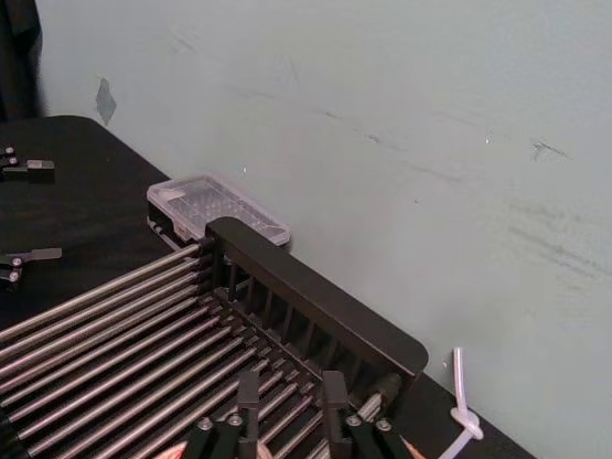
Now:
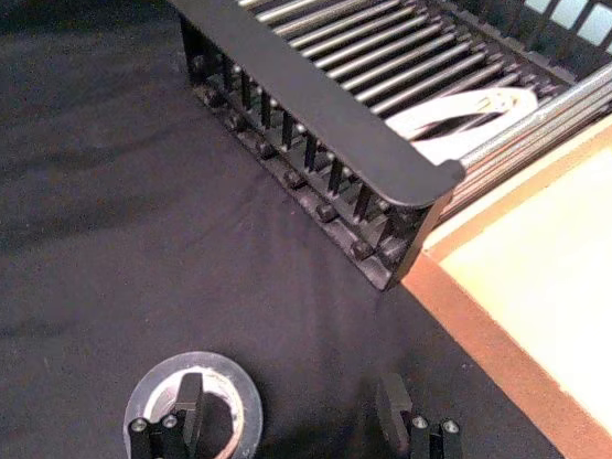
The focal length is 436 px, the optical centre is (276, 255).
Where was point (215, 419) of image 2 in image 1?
out of view
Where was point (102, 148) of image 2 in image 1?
out of view
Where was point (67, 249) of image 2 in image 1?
out of view
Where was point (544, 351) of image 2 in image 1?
out of view
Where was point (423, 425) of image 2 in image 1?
on the gripper
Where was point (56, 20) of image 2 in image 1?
out of view
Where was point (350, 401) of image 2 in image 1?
out of view
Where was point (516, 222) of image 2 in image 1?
out of view
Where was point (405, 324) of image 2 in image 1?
out of view
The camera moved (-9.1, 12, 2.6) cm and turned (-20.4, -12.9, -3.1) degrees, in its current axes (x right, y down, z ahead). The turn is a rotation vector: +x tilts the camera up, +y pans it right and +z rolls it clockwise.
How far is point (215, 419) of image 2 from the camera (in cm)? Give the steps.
Match in image 1: out of view, so can't triangulate
Estimated depth ≈ 20.8 cm
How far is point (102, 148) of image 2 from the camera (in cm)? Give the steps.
Match in image 1: out of view, so can't triangulate
Estimated depth ≈ 30.5 cm
